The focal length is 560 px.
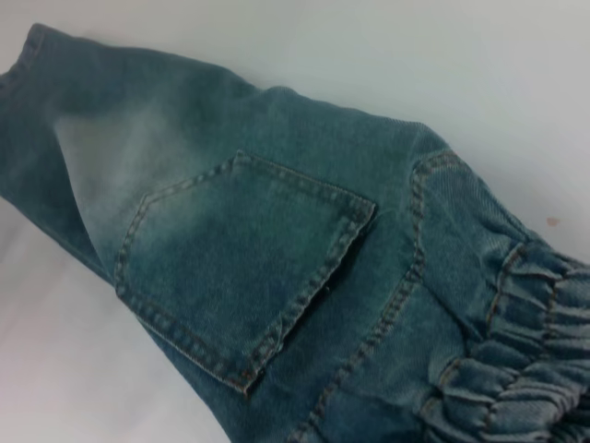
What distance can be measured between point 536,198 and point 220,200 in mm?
167

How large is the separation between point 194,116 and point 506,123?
0.610ft

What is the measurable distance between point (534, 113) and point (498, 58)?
4.5 centimetres

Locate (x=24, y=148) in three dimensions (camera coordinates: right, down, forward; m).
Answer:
(-0.201, -0.054, 0.410)

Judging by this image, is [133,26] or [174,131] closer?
[174,131]

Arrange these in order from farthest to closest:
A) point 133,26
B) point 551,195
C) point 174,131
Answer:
point 133,26
point 174,131
point 551,195

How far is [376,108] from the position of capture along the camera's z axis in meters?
0.339

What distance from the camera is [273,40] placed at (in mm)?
400

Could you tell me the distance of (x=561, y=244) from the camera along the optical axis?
10.30 inches

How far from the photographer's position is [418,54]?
0.345 m

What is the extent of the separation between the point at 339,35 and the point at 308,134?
0.320 ft

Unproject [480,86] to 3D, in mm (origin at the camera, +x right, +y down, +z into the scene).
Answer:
(102, -77, 318)

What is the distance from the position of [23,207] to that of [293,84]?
0.681ft

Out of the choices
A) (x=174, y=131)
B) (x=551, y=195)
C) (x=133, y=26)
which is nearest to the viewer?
(x=551, y=195)

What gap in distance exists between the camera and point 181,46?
1.431 ft

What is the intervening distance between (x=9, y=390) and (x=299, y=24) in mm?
305

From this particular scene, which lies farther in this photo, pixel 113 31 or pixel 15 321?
pixel 113 31

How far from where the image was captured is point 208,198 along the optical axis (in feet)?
1.058

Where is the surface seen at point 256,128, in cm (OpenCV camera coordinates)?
(-2.6, -5.6, 33.4)

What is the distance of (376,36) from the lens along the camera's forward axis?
14.36 inches

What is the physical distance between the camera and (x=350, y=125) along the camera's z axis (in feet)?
1.022

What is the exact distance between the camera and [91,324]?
343 millimetres

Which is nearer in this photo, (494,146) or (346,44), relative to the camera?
(494,146)
